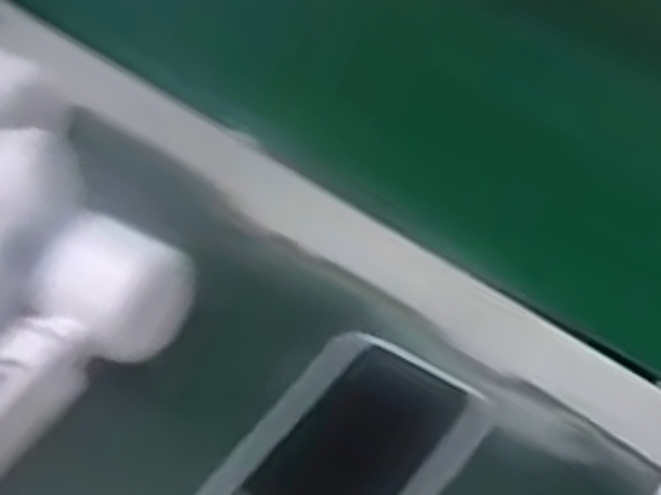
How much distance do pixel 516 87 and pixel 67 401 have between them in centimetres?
36.1

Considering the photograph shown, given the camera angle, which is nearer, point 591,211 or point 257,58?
point 591,211

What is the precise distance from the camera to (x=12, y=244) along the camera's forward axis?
0.564 metres

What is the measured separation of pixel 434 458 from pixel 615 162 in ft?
1.066

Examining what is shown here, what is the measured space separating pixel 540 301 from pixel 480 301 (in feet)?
0.305

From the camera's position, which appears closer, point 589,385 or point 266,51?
point 589,385

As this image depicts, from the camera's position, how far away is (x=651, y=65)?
774mm

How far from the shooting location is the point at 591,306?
31.92 inches

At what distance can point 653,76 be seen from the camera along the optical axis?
2.544 ft

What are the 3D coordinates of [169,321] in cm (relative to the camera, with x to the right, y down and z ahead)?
(-7.3, 3.3, 57.4)

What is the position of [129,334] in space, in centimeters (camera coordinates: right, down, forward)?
(-8.9, 3.9, 56.2)

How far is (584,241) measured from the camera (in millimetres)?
803

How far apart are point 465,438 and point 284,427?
77mm

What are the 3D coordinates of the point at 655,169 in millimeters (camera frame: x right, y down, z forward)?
(204, -49, 794)

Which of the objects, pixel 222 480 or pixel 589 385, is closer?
pixel 222 480

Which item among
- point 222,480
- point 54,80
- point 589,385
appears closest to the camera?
point 222,480

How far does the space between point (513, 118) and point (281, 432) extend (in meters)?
0.320

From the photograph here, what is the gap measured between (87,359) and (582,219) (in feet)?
1.209

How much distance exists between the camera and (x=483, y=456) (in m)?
0.540

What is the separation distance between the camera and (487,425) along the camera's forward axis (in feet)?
1.787

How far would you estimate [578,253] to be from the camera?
805 mm

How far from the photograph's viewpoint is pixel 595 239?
0.803 m

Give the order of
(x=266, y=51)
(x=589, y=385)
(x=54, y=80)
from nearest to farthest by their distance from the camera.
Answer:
(x=54, y=80)
(x=589, y=385)
(x=266, y=51)
